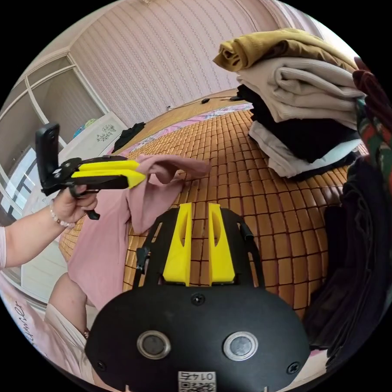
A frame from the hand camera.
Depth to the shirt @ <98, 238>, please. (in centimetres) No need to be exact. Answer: around 33 centimetres
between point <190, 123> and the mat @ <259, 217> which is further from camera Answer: point <190, 123>
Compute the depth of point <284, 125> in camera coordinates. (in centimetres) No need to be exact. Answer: around 17 centimetres
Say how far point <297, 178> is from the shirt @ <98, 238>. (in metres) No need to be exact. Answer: around 0.59 metres
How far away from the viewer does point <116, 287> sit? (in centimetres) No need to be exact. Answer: around 20 centimetres
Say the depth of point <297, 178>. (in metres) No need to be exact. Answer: around 0.19 metres
